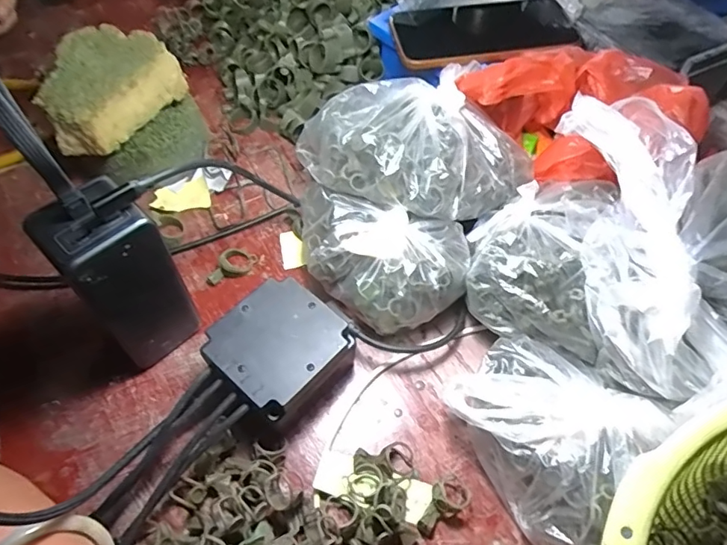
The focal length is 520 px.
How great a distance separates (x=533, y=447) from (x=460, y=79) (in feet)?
0.944

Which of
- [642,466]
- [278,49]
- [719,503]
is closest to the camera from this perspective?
[642,466]

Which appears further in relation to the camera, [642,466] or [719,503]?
[719,503]

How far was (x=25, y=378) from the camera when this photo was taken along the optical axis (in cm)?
36.7

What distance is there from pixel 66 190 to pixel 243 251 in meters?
0.177

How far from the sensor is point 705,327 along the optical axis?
0.282 metres

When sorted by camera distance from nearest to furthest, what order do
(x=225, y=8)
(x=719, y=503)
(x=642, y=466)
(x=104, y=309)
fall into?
(x=642, y=466)
(x=719, y=503)
(x=104, y=309)
(x=225, y=8)

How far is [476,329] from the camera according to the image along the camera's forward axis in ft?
1.294

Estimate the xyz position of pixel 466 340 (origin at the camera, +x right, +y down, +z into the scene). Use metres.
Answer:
(0.079, 0.052, 0.393)

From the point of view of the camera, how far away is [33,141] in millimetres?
226

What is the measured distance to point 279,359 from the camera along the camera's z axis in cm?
32.7

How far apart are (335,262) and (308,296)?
0.035m

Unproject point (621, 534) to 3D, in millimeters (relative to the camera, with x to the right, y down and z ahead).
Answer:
(103, 105, 207)

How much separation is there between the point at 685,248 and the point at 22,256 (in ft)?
1.551

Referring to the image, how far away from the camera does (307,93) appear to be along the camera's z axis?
503 mm

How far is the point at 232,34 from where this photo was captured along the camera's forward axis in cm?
57.2

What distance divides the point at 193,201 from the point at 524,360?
306 mm

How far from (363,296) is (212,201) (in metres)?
0.184

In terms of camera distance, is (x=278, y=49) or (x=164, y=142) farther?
(x=278, y=49)

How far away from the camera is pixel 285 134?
501mm

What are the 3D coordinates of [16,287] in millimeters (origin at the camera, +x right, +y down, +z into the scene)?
(-268, 12, 399)

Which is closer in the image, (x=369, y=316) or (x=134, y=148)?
(x=369, y=316)

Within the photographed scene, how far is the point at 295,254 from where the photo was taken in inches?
16.79
